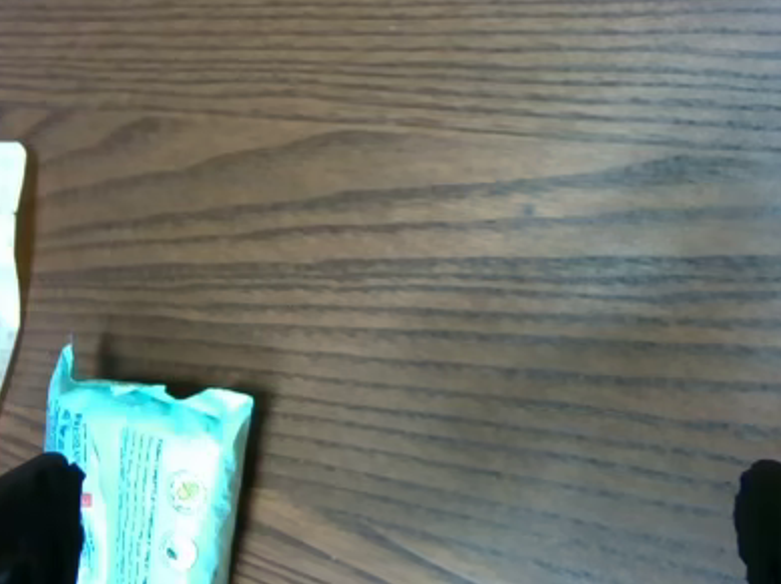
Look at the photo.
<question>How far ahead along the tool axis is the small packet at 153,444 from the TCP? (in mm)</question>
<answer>Something like 84 mm.</answer>
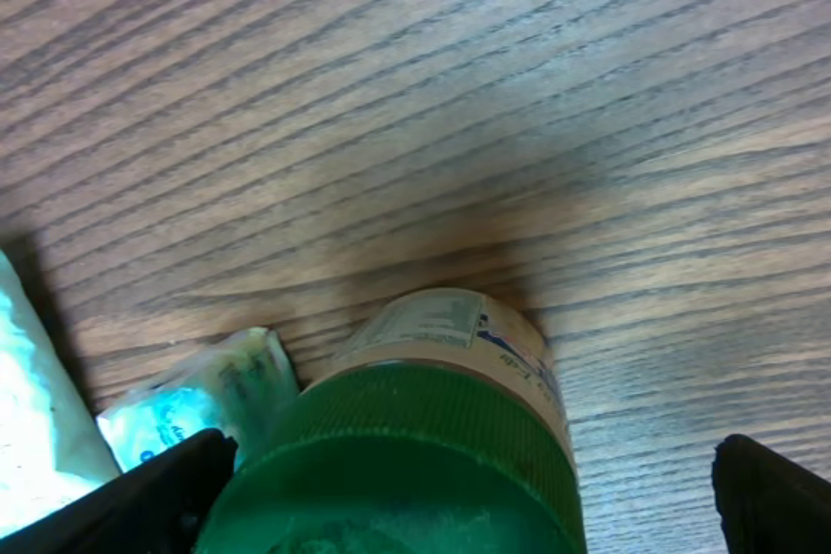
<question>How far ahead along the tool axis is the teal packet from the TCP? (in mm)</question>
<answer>Something like 30 mm.</answer>
